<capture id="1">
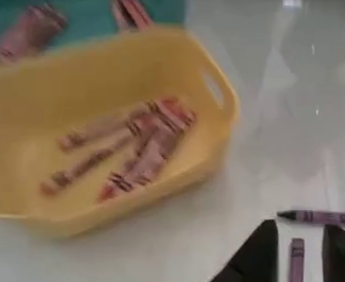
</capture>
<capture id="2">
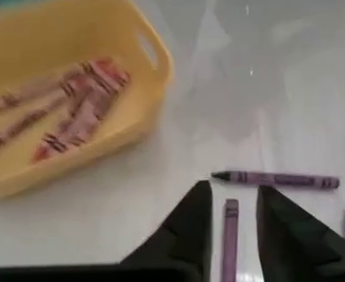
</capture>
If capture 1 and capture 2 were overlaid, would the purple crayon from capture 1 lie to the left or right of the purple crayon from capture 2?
right
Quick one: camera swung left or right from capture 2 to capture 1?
left
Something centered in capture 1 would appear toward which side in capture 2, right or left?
left
